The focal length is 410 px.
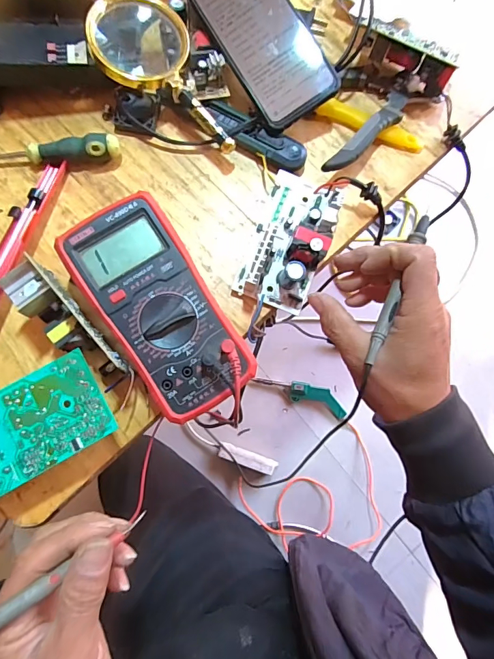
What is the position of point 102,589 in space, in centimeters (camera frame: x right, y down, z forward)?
(-8.4, 15.1, 23.6)

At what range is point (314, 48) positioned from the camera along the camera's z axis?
374 mm

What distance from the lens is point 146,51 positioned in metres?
0.443

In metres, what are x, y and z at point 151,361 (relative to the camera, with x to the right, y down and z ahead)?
(-0.076, 0.026, 0.326)

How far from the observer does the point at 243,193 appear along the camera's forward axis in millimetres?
397

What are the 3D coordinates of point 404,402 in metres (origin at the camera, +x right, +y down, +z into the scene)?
(0.113, 0.052, 0.293)

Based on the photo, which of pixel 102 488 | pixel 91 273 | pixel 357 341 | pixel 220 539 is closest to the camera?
pixel 357 341

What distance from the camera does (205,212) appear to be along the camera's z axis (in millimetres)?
393

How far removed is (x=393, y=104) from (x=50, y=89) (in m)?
0.349

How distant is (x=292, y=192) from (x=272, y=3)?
0.561 feet

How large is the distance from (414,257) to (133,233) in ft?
0.718

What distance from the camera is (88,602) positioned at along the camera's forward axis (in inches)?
9.06

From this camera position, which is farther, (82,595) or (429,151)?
(429,151)

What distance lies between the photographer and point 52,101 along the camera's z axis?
414 mm

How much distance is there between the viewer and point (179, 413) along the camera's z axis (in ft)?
1.065

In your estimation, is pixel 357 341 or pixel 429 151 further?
pixel 429 151

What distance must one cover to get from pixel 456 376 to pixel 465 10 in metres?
0.907

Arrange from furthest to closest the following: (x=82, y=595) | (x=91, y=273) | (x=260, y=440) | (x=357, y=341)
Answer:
(x=260, y=440) > (x=91, y=273) > (x=357, y=341) > (x=82, y=595)

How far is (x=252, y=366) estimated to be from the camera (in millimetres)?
333

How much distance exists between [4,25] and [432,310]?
1.554 feet

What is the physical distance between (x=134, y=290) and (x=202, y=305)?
0.185 feet

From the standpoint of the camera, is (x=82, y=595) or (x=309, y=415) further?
(x=309, y=415)

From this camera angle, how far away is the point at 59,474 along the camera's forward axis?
1.133 feet
